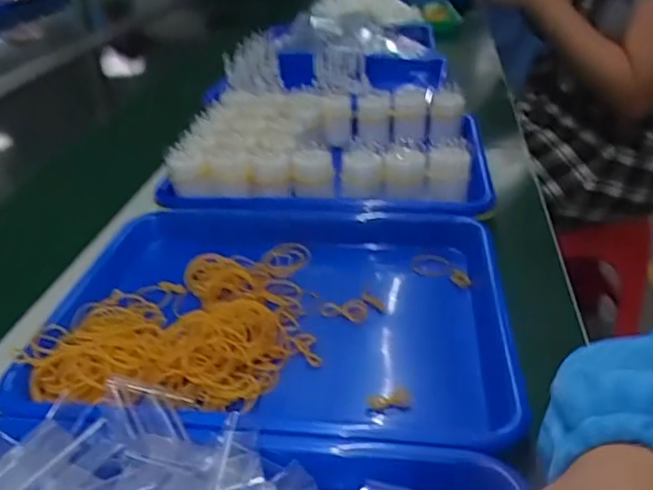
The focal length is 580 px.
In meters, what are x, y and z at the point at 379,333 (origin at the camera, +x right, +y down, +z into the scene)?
(0.039, 0.065, 0.424)

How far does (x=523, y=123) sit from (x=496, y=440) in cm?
90.6

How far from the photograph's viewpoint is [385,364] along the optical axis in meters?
0.40

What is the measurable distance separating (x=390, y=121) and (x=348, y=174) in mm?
156

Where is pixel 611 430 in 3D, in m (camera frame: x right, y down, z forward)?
(0.107, 0.069, 0.216)

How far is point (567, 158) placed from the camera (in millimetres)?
998

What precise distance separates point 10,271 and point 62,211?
451mm

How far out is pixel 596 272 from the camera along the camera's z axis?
1383mm

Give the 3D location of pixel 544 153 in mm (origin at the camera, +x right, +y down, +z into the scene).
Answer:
(385, -163, 1020)

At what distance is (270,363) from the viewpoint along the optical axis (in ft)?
1.31

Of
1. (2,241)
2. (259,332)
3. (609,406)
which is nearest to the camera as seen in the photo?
(609,406)

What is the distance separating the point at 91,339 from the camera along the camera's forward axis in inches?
16.17

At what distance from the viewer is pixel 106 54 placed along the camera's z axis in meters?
2.52

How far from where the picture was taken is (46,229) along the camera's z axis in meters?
1.85

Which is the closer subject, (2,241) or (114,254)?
(114,254)

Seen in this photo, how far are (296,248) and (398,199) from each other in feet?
0.34

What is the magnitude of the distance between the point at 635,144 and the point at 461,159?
21.85 inches

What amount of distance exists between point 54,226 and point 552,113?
58.87 inches

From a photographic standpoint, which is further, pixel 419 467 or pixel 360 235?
pixel 360 235

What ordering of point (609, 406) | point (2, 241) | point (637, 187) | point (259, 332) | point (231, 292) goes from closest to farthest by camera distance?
point (609, 406)
point (259, 332)
point (231, 292)
point (637, 187)
point (2, 241)

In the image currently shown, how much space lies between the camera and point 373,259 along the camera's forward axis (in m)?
0.54

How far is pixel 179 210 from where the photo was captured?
21.72 inches

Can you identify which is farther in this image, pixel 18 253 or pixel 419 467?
pixel 18 253
